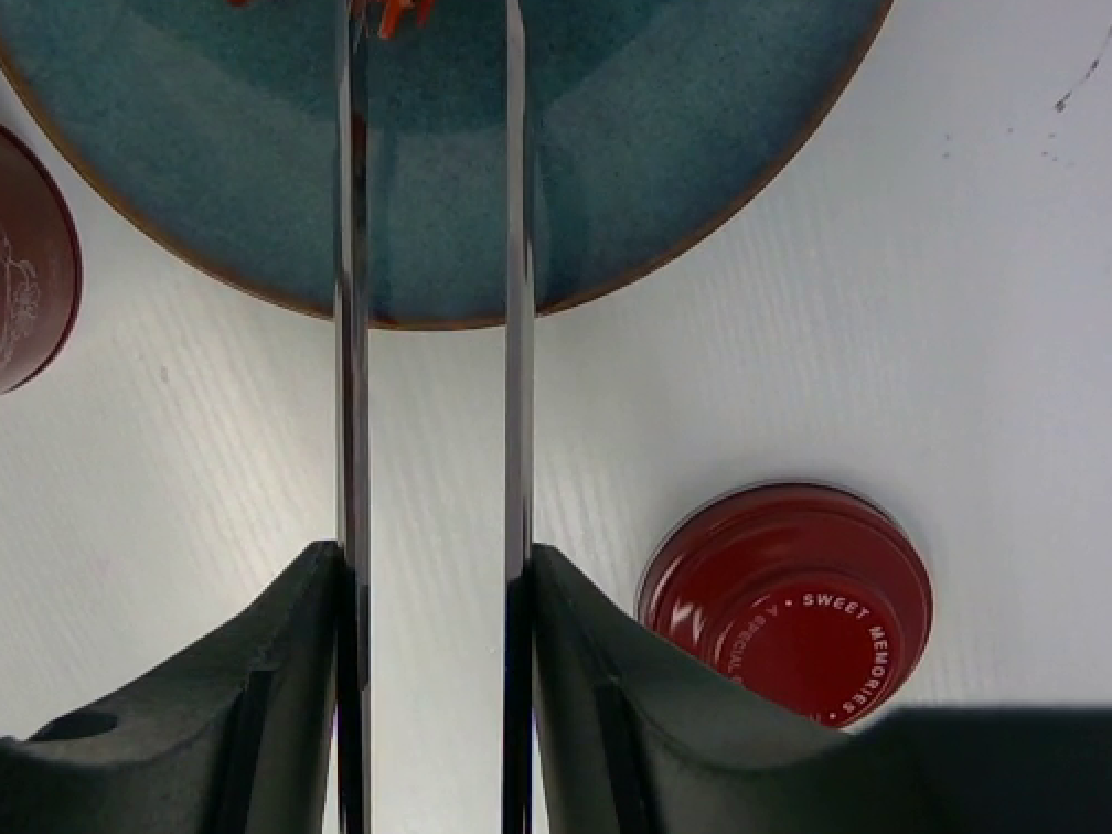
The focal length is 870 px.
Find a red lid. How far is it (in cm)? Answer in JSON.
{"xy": [790, 585], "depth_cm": 23.6}
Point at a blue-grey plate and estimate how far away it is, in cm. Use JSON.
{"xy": [696, 40], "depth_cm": 20.0}
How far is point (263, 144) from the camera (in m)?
0.213
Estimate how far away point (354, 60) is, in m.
0.212
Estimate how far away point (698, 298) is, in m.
0.237
